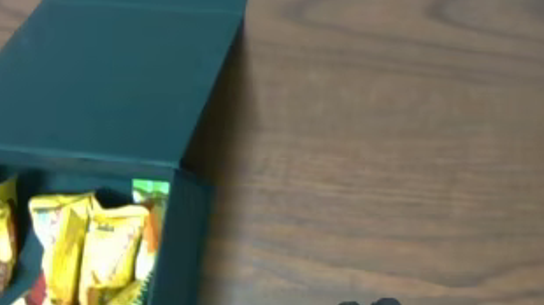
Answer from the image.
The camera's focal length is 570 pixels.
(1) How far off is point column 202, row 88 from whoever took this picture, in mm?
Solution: 480 millimetres
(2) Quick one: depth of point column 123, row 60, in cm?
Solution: 51.6 centimetres
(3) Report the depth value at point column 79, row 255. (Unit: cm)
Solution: 48.8 centimetres
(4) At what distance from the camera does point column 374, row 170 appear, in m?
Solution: 0.483 metres
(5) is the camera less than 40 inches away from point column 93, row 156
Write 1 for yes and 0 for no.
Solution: 1
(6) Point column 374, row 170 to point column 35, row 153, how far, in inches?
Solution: 10.5 inches
